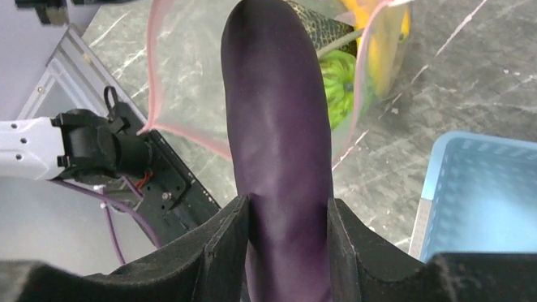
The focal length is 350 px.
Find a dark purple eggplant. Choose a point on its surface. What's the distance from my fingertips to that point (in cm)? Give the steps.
Where the fingertips would meet: pixel (290, 204), depth ≈ 14.9 cm
Dark purple eggplant: pixel (277, 117), depth ≈ 15.1 cm
Forward = object depth - fingertip depth = 15.1 - 14.9 = 0.2 cm
Right of the fingertips ≈ -0.6 cm
Down from the fingertips ≈ -3.7 cm
Distance = √(forward² + right² + down²) = √(0.2² + (-0.6)² + (-3.7)²) = 3.8 cm
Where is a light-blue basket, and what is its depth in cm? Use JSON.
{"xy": [523, 197], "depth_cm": 35.8}
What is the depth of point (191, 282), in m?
0.070
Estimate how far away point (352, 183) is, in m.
0.430
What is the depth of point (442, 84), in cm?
39.6
